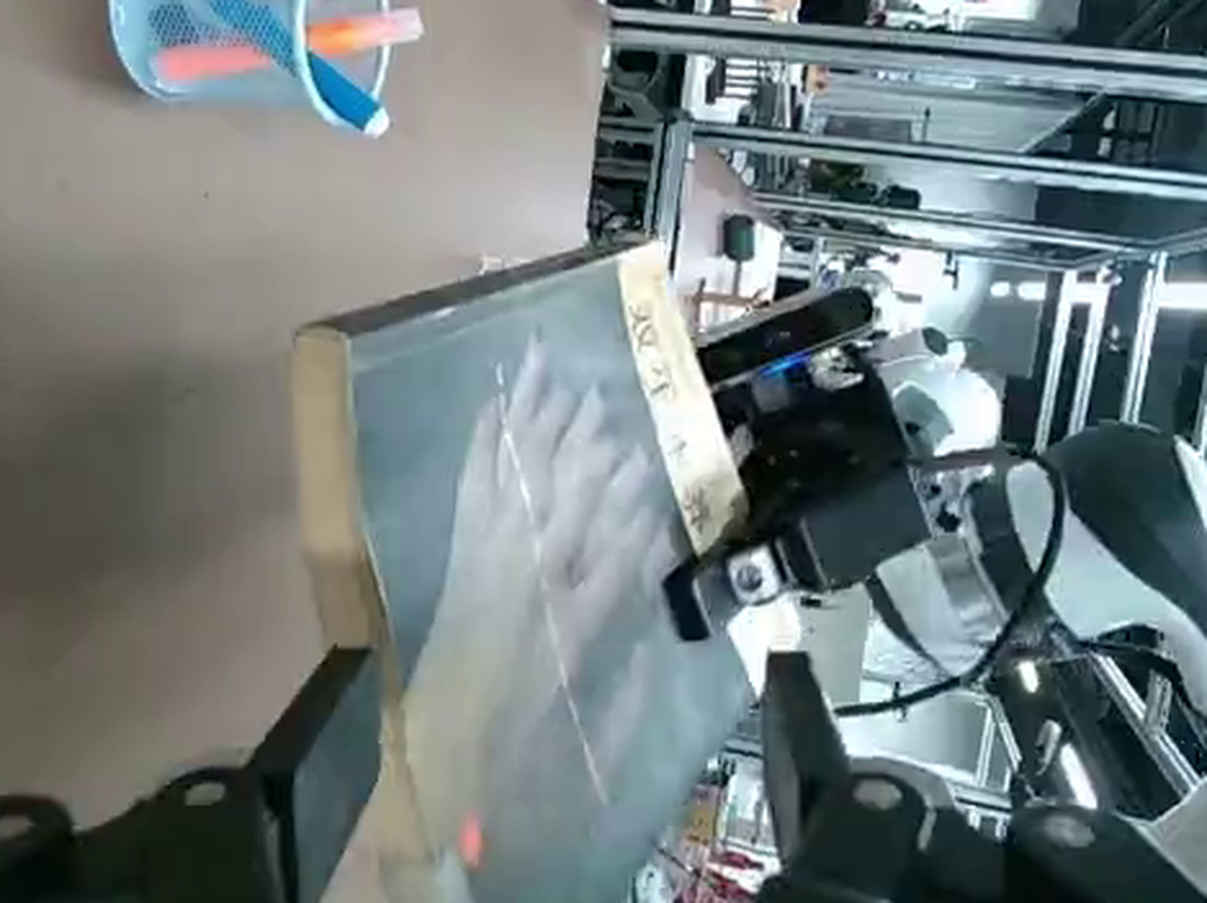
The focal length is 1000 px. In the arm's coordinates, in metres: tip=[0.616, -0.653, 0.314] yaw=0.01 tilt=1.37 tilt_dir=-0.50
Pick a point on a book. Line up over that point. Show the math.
Book: pixel (508, 436)
Spot straight below the gripper: left of the picture
Gap right in the picture ≈ 0.066 m
Gap up in the picture ≈ -0.009 m
Picture right, in the arm's axes = (cos(yaw), sin(yaw)) = (cos(0.01), sin(0.01)) = (1.000, 0.010)
Picture up, in the arm's axes = (-sin(yaw), cos(yaw)) = (-0.010, 1.000)
Move = gap right × picture right + gap up × picture up = 0.066 × (1.000, 0.010) + (-0.009) × (-0.010, 1.000) = (0.066, -0.008) m
New position = tip + move = (0.616, -0.653) + (0.066, -0.008) = (0.682, -0.661) m
Length of the move = √(0.066² + (-0.008)²) = 0.066 m
Lined up to begin with (within 0.02 m)? 0.066 ≥ 0.02, so no
